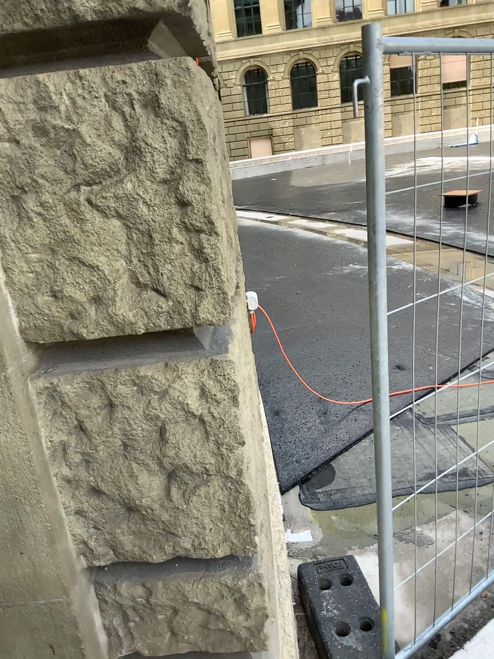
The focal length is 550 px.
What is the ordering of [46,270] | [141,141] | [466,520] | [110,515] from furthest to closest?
[466,520]
[110,515]
[46,270]
[141,141]

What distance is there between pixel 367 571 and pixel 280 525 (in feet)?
1.44

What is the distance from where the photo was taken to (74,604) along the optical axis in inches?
44.9

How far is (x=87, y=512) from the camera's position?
1.13m

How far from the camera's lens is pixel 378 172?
1149 mm

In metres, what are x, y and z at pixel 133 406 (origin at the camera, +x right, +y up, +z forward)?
(-0.22, -0.15, 1.05)

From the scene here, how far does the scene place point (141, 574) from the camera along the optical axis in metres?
1.20

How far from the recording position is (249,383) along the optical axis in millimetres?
1287

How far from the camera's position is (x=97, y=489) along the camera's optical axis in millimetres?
1118

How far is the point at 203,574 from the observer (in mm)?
1187

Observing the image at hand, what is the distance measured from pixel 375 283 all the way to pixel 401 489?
1790 millimetres

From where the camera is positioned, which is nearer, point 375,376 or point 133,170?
point 133,170

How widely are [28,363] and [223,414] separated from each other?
14.8 inches

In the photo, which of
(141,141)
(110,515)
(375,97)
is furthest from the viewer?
(110,515)

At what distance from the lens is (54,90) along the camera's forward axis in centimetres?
87

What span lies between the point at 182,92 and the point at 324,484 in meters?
2.46

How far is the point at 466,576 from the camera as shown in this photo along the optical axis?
7.50 ft

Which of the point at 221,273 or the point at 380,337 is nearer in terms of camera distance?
the point at 221,273

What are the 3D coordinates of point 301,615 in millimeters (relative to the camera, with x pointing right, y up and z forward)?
(198, -1076, 2049)

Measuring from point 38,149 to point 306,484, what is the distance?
8.16 ft

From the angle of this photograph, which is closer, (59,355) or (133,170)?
(133,170)

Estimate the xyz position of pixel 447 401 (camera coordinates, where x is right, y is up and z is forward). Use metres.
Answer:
(1.25, -0.46, 3.43)

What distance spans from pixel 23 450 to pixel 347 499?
6.95ft
